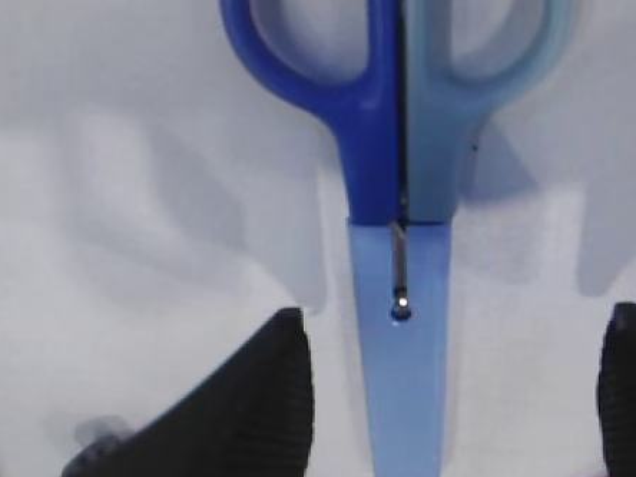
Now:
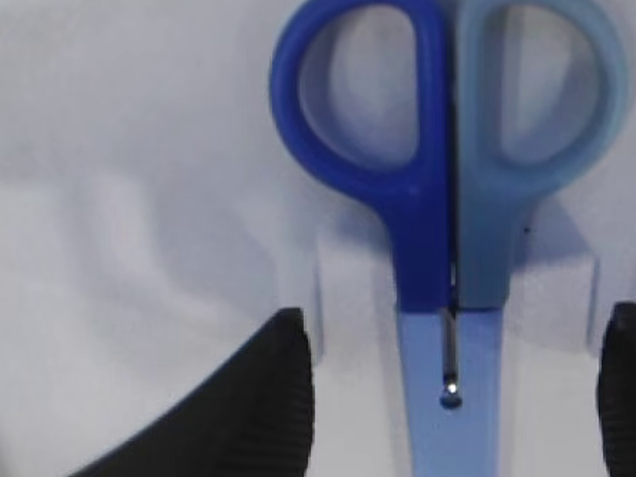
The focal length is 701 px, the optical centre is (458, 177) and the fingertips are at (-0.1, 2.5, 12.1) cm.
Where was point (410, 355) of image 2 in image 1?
[361, 268]
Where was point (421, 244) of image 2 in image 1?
[371, 157]
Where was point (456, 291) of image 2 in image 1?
[406, 205]
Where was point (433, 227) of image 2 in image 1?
[383, 140]
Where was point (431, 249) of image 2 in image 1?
[382, 164]
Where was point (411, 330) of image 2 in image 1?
[362, 242]
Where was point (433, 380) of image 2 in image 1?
[384, 293]
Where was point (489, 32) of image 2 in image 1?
out of view
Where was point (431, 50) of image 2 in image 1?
out of view
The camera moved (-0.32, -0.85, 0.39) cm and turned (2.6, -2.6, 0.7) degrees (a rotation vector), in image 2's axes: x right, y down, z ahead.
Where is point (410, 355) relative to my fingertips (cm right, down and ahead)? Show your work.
In image 1: (361, 268)
Lens distortion: small
Without the rotation = (361, 268) rotated by (-2.6, 2.6, -0.7) degrees = (394, 301)
Disparity in y = 301 - 355 = -54 px
Pixels from centre = 301 - 177 = 124 px
Depth = (focal length · move down - pixels from centre · move ahead) / disparity = (701 · (-0.85) - 124 · 0.39) / (-54) = (-595.85 - 48.36) / (-54) = -644.21 / (-54) = 11.9 cm
Right of the camera = (x - centre x) · depth / focal length = (410 - 458) · 11.9 / 701 = -0.8 cm
Down from the camera = (y - centre y) · depth / focal length = (355 - 177) · 11.9 / 701 = 3.0 cm
From the fingertips = (right, down, depth) - fingertips = (-0.8, 3.0, 11.9) - (-0.1, 2.5, 12.1) = (-0.7, 0.5, -0.2) cm
Would closing now pinch that exact spot? yes
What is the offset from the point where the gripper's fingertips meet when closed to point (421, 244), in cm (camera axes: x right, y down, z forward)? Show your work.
In image 1: (371, 157)
Lens distortion: small
Without the rotation = (371, 157) rotated by (-2.6, 2.6, -0.7) degrees = (403, 190)
Disparity in y = 190 - 244 = -54 px
Pixels from centre = 190 - 177 = 13 px
Depth = (focal length · move down - pixels from centre · move ahead) / disparity = (701 · (-0.85) - 13 · 0.39) / (-54) = (-595.85 - 5.07) / (-54) = -600.92 / (-54) = 11.1 cm
Right of the camera = (x - centre x) · depth / focal length = (421 - 458) · 11.1 / 701 = -0.6 cm
Down from the camera = (y - centre y) · depth / focal length = (244 - 177) · 11.1 / 701 = 1.1 cm
From the fingertips = (right, down, depth) - fingertips = (-0.6, 1.1, 11.1) - (-0.1, 2.5, 12.1) = (-0.5, -1.4, -1.0) cm
Would closing now pinch that exact spot? maybe
